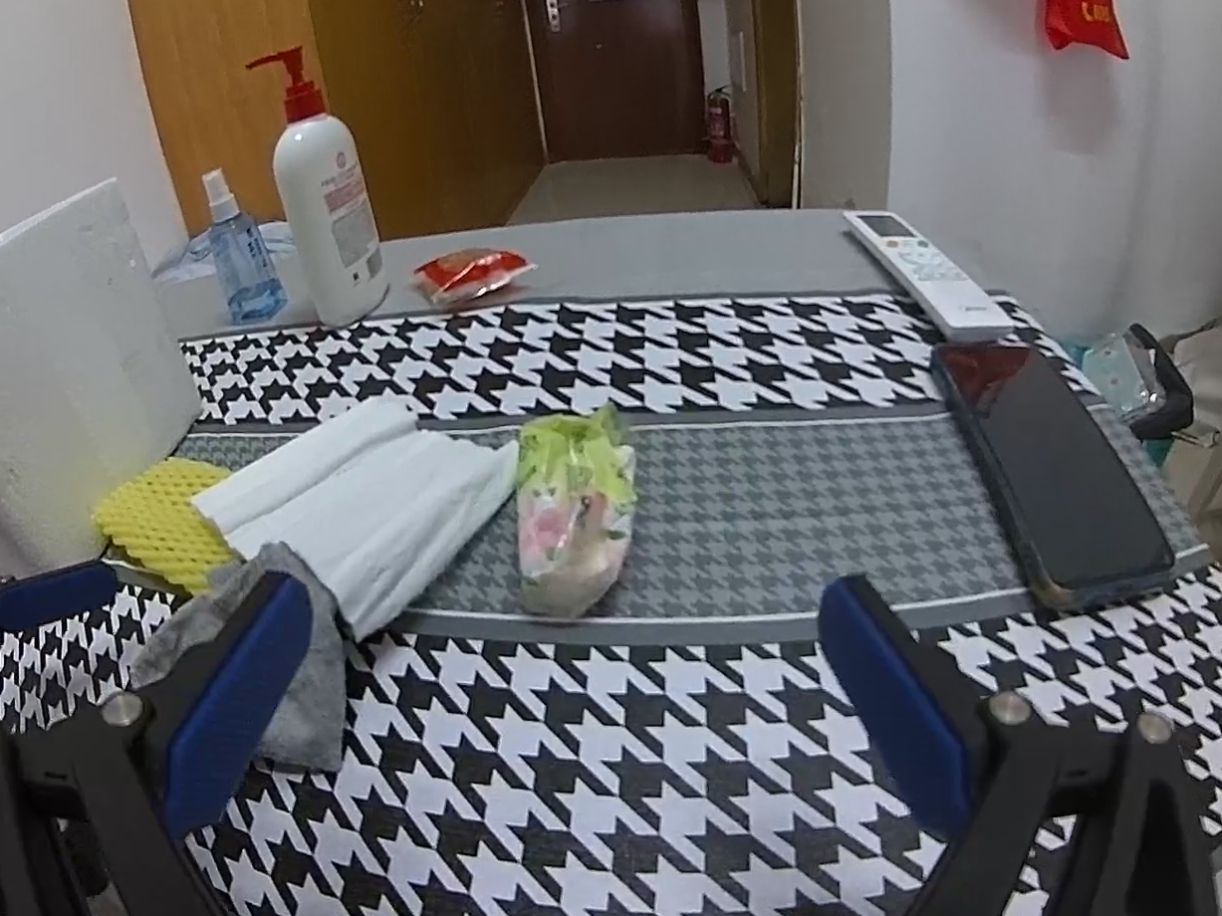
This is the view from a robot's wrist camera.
What's the range from the camera to the blue spray bottle at 240,263?
A) 429 mm B) 901 mm C) 97 mm D) 204 mm
=> A) 429 mm
Determine whether the small green-and-pink plastic tissue packet at 574,522 is narrower than 50 mm.
A) Yes B) No
=> A) Yes
Which is more close to camera, the small green-and-pink plastic tissue packet at 574,522 or the white remote control at 927,273?
A) the small green-and-pink plastic tissue packet B) the white remote control
=> A) the small green-and-pink plastic tissue packet
The black smartphone at 1052,472 — depth?
A) 195 mm B) 121 mm
=> A) 195 mm
Give me the range from the camera to the red snack packet at 469,273.
A) 702 mm B) 394 mm
=> B) 394 mm
